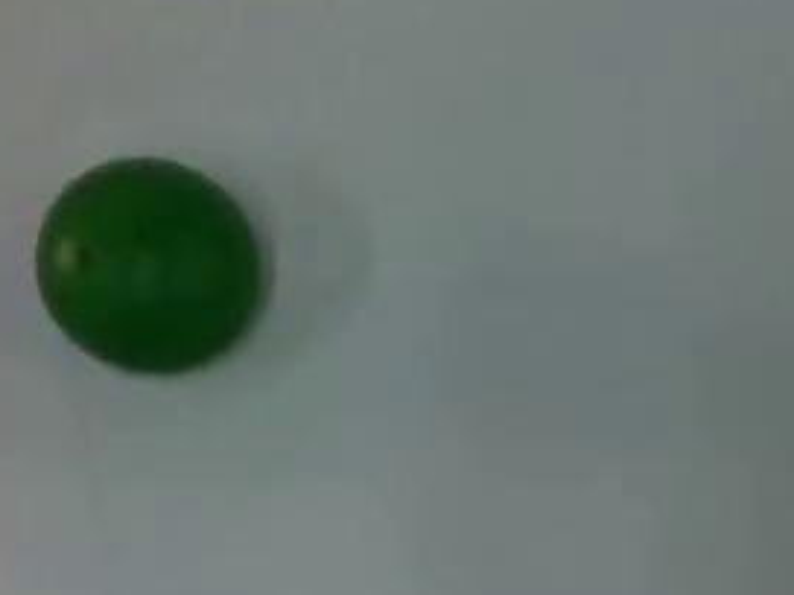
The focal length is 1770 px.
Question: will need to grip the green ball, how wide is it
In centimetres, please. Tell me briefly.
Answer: It measures about 4.5 centimeters.

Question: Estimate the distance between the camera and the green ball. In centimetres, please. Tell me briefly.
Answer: Approximately 35.2 centimeters.

